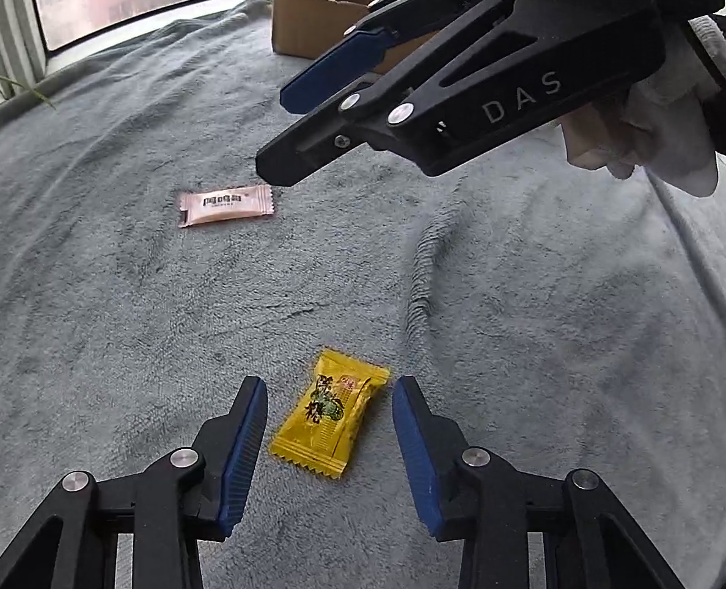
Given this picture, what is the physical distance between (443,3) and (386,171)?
0.11 m

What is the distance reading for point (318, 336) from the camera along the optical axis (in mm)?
150

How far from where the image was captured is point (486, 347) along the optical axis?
0.16 metres

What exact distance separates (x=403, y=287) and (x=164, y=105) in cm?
21.1

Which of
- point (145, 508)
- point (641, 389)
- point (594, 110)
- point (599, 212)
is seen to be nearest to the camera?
point (145, 508)

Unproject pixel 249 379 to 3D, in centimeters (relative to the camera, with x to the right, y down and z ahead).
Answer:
(-3.4, 2.6, 10.8)

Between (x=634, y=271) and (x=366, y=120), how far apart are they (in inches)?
8.71

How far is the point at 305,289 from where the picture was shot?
16.1cm

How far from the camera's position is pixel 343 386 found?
0.13m

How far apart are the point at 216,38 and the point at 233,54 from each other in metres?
0.05

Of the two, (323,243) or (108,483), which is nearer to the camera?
(108,483)

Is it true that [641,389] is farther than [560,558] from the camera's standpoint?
Yes

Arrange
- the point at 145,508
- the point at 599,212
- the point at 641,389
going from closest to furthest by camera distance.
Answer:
the point at 145,508
the point at 641,389
the point at 599,212

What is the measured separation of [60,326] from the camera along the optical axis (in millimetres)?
128

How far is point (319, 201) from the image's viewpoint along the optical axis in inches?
7.46

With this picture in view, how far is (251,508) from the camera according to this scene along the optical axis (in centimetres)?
11.1

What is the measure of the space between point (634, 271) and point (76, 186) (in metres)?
0.36

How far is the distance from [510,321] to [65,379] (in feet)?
0.66

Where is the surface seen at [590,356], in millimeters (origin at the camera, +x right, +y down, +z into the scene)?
(117, 32, 166)

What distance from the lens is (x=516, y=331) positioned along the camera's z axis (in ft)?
0.55

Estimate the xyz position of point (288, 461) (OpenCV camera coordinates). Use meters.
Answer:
(-0.026, 0.059, 0.122)

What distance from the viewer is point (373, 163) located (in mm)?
213

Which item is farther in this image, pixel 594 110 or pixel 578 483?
pixel 594 110
